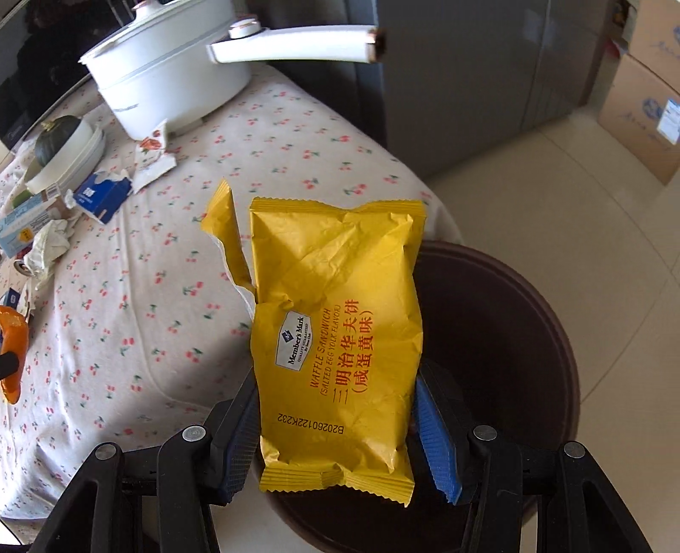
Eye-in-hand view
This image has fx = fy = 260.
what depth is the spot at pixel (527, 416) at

Around 22.5 cm.

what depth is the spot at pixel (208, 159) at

Around 30.1 cm.

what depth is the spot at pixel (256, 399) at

Around 9.7 cm.

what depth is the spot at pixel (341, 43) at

Around 22.1 cm.

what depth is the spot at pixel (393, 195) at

Around 23.5 cm.

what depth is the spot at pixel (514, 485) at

Around 5.1 cm.

